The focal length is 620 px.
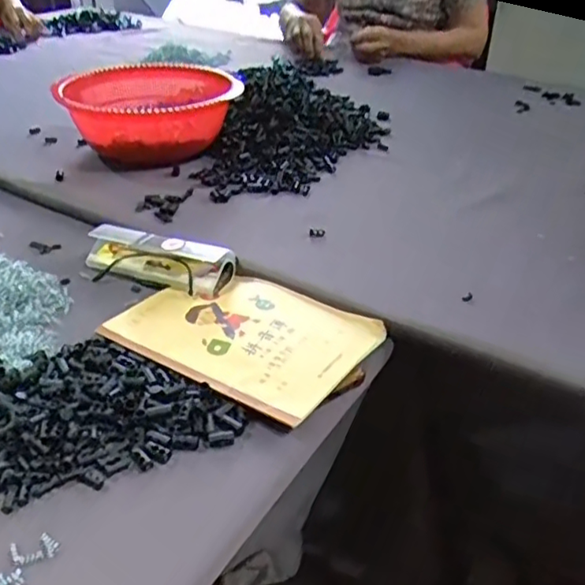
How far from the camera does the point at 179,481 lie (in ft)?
1.36

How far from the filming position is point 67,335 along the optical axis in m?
0.55

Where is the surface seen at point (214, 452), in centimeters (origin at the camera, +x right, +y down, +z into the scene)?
(-5.5, 11.2, 43.7)

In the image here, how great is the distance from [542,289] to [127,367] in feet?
2.20

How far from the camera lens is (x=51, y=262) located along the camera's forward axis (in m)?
0.66

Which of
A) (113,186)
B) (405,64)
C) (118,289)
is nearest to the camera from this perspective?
(118,289)

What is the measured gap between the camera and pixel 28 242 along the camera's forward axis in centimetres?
68.9

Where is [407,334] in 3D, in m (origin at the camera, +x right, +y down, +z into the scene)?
(0.099, 0.036, 0.533)

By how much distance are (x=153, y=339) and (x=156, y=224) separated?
0.21 m

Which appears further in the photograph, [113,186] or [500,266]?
[500,266]

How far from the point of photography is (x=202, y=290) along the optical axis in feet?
1.94

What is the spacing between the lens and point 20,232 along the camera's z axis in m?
0.71

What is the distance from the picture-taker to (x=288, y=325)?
54.0 centimetres

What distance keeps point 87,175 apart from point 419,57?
2.495ft

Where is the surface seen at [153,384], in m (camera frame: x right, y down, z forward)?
(-0.108, 0.071, 0.482)

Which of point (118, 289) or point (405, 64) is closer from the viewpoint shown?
point (118, 289)

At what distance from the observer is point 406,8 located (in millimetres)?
1428

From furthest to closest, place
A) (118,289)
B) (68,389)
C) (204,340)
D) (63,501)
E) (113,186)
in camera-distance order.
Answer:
(113,186) > (118,289) > (204,340) > (68,389) > (63,501)

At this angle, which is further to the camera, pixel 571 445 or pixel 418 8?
pixel 418 8

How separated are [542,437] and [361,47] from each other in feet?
3.74

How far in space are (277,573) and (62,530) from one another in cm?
40.9

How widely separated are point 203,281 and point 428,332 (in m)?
0.22

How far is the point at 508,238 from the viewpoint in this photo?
0.85m
